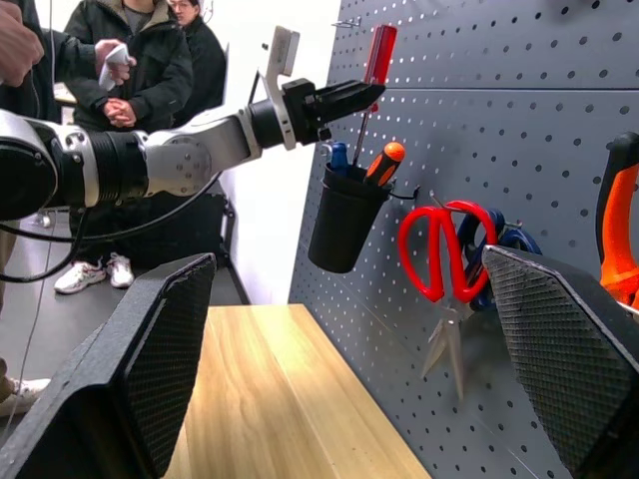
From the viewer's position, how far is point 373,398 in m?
0.527

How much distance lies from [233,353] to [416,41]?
0.474 m

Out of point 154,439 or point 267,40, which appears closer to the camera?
point 154,439

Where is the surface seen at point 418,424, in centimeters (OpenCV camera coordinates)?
(11.9, 21.5, 44.4)

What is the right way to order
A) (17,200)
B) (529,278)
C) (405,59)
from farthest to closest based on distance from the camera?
1. (405,59)
2. (17,200)
3. (529,278)

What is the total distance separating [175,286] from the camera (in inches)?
2.98

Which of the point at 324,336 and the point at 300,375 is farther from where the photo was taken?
the point at 324,336

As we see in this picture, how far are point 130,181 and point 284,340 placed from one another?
1.226 ft

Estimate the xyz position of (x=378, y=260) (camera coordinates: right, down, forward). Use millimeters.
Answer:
(86, 33, 522)

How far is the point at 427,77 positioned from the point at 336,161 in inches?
5.33

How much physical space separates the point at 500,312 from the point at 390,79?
0.456 m

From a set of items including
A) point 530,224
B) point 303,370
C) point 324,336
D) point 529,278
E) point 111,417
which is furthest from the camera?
point 324,336

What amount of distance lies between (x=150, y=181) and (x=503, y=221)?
0.299m

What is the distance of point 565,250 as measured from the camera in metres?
0.290

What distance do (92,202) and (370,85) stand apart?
0.269 meters

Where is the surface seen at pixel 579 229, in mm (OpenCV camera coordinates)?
(191, -5, 281)

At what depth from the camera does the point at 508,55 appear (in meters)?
0.341

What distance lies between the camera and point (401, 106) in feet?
1.565

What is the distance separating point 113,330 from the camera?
64mm

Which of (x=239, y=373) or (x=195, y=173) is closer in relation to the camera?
(x=195, y=173)

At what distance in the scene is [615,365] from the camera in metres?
0.061

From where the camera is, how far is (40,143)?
28.4 centimetres

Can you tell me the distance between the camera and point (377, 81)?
391 mm
